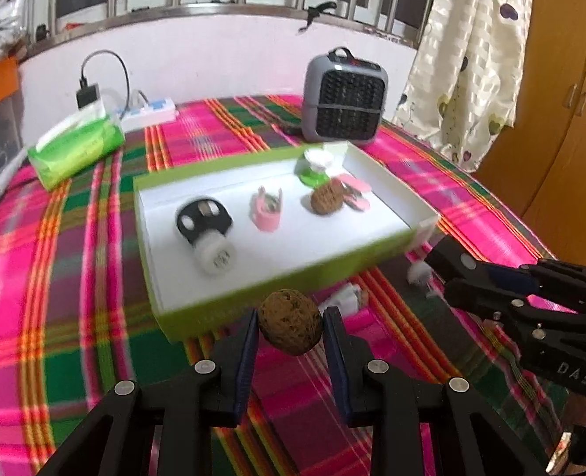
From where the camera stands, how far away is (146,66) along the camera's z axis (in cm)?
41.4

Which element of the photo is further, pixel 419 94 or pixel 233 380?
pixel 419 94

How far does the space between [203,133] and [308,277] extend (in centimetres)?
30.1

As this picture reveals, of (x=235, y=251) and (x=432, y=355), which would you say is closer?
(x=432, y=355)

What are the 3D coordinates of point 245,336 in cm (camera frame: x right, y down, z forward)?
(-1.7, 3.6, 9.4)

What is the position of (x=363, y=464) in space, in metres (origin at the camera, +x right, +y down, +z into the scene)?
(0.040, 0.125, 0.107)

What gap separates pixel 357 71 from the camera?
29.5cm

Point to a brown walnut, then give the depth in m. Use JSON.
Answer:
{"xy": [289, 328], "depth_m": 0.105}

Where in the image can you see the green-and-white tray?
[244, 303]

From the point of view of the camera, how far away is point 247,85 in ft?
1.788

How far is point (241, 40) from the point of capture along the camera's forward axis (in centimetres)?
46.3

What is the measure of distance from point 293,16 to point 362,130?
0.376 m

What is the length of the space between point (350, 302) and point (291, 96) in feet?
1.797

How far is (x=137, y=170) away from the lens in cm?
27.4

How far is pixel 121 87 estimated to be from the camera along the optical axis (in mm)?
418

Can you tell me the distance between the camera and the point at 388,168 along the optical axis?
35.1 centimetres

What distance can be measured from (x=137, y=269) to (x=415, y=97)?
86.1cm

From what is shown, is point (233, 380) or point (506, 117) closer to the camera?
point (233, 380)

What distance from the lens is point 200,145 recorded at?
0.331 meters
